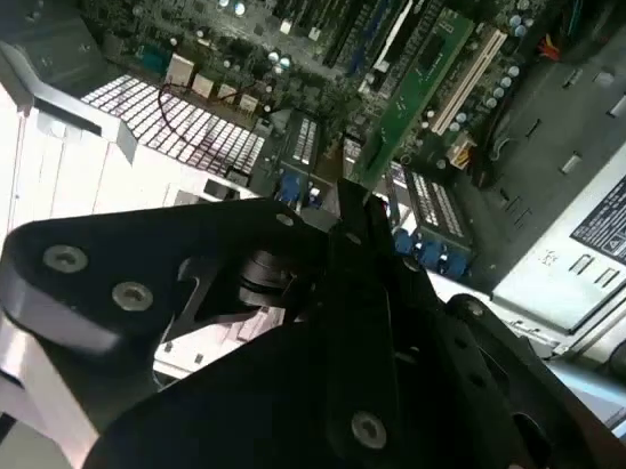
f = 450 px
Seen from the camera, pixel <506, 413> lies at a depth of 8 cm.
In camera coordinates, pixel <361, 186> has a depth of 17 cm.
Out of pixel <88, 294> and pixel <558, 341>, the one further from the camera is pixel <558, 341>.
